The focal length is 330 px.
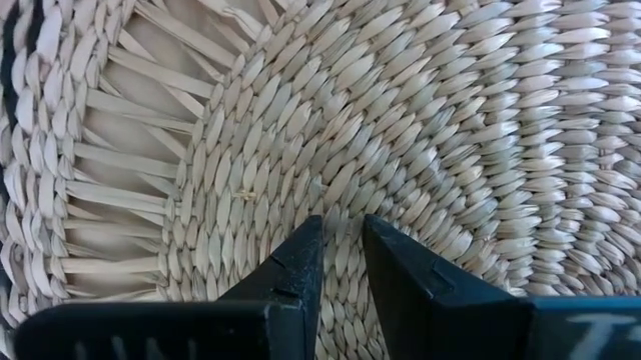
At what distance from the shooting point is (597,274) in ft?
0.355

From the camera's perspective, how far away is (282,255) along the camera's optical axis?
0.076m

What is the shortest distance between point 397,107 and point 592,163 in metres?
0.065

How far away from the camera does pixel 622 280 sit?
4.24 inches

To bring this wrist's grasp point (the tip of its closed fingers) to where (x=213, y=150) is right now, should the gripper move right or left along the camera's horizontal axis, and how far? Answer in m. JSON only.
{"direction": "left", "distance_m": 0.042}

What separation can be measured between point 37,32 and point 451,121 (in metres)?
0.123

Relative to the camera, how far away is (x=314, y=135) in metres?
0.098

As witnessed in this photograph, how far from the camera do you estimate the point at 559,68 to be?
0.311 feet

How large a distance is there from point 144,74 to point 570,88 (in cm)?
12.6

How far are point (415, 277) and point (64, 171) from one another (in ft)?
0.348

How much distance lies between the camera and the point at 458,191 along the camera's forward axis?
0.336 feet

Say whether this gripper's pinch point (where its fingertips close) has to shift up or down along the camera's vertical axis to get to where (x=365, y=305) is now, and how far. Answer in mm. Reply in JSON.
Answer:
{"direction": "down", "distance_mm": 25}

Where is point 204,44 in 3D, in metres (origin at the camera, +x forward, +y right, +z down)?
(0.094, -0.033, -0.038)

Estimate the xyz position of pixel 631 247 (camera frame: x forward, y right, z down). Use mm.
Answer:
(104, 101, 23)

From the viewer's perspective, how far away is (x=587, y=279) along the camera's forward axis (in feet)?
0.359

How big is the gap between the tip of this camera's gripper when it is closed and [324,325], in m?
0.033

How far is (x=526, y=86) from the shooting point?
9.6cm

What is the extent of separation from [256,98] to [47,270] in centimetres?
8.9

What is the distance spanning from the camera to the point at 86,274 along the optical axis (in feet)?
0.350

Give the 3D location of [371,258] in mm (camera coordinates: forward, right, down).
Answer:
(95, 15, 24)

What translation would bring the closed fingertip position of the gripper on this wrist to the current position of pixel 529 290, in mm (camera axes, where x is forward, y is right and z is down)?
(3, 63, 21)

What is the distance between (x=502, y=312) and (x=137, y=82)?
10.5 cm
